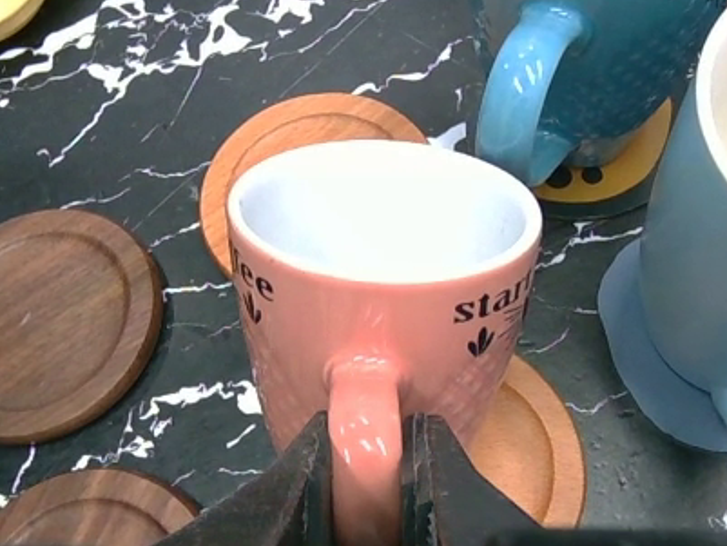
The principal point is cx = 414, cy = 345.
Query: Quick one: the orange-brown cup relative to the gripper fingertips, in mm, axes x right, y up, z backward?
Result: 1, 37, -17
